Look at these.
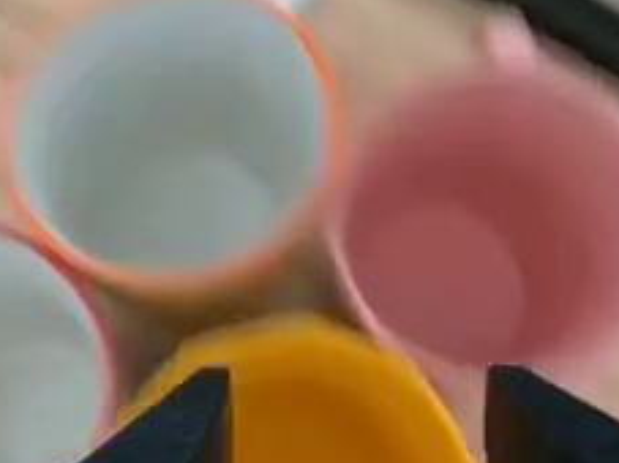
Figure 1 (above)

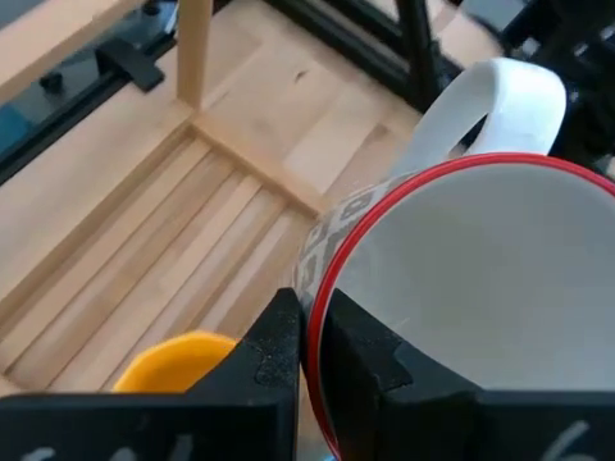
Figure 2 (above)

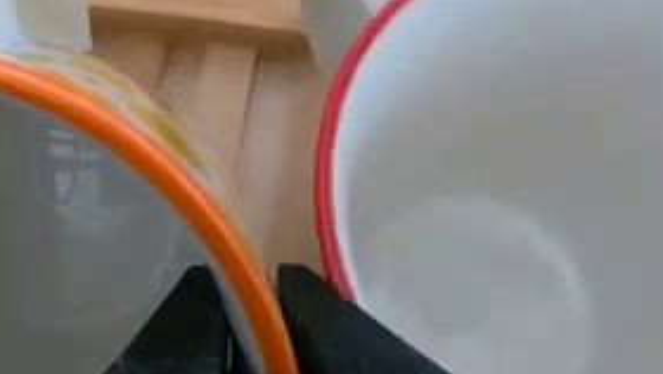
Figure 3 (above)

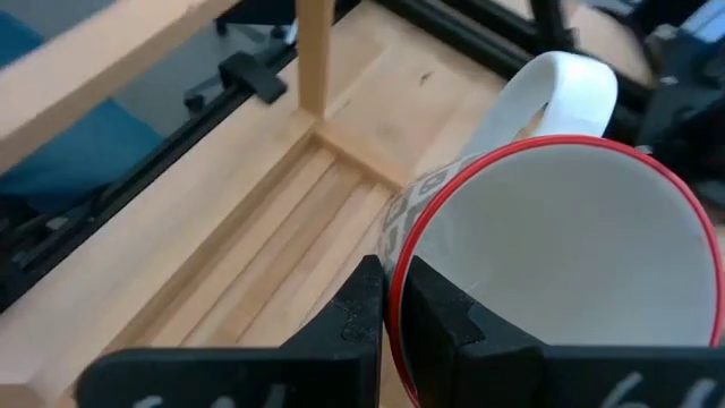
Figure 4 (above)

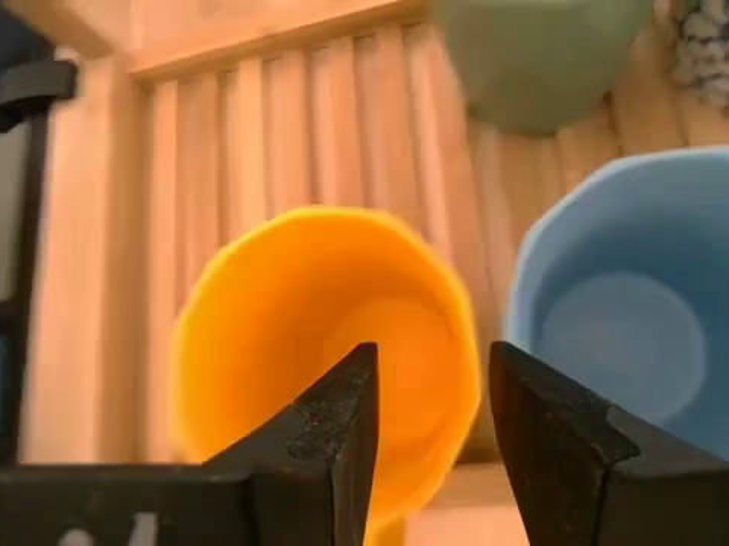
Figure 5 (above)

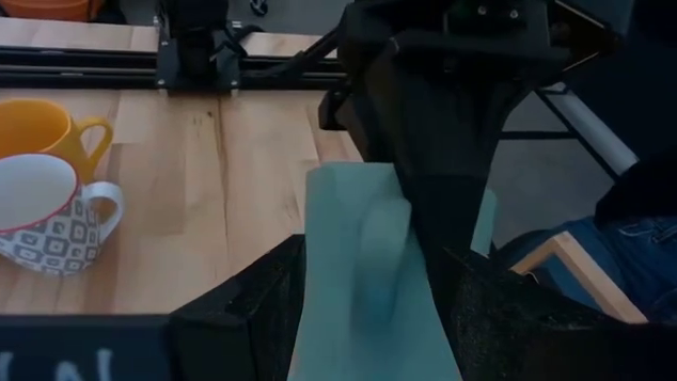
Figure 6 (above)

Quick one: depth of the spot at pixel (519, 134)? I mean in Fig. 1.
I'd estimate 0.257 m.

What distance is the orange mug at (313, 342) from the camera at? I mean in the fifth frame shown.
Around 0.202 m.

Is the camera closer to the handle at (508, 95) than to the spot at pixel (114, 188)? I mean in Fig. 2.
yep

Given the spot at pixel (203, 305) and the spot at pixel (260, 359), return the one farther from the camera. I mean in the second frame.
It would be the spot at pixel (203, 305).

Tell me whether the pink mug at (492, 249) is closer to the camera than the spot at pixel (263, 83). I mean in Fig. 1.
nope

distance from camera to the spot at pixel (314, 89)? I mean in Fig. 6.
The depth is 0.636 m.

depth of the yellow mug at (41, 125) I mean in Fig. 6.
0.368 m from the camera.

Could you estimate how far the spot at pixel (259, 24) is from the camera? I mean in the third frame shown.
Estimated at 0.214 m.

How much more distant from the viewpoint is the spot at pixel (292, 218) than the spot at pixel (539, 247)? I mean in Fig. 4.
The spot at pixel (292, 218) sits 0.161 m further back.

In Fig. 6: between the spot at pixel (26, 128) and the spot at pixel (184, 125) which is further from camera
The spot at pixel (184, 125), by depth.

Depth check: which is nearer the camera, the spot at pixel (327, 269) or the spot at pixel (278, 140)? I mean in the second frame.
The spot at pixel (327, 269) is in front.

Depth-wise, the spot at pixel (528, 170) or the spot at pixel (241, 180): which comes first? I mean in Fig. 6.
The spot at pixel (241, 180) is the nearer one.

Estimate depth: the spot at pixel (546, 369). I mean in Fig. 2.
0.119 m or so.

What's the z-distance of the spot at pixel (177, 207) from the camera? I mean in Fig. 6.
Somewhere near 0.427 m.

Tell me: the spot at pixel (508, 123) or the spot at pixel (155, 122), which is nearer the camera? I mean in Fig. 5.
The spot at pixel (508, 123), I think.

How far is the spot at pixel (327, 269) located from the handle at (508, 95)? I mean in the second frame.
That's roughly 0.065 m.

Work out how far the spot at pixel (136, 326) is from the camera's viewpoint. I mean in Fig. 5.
About 0.264 m from the camera.

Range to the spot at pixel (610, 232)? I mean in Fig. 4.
Close to 0.106 m.

